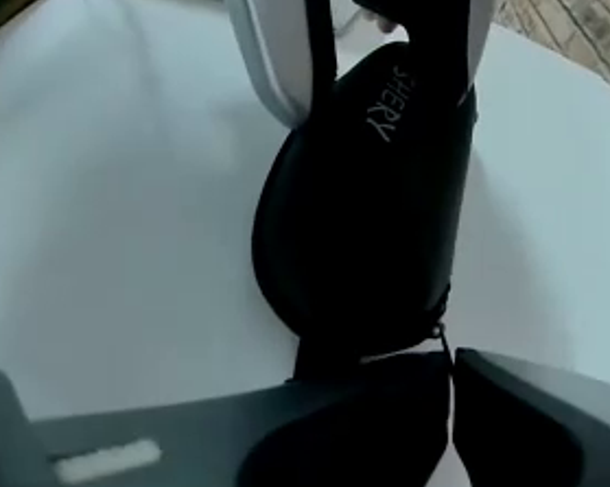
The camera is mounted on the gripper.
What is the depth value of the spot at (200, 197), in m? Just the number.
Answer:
0.154
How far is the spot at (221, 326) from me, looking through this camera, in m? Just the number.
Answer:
0.130
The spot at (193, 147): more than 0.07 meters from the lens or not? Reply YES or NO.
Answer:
YES
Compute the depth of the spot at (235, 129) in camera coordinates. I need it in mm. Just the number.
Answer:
173
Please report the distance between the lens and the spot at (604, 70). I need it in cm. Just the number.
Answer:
29.3
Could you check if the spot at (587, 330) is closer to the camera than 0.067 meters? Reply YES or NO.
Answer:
NO
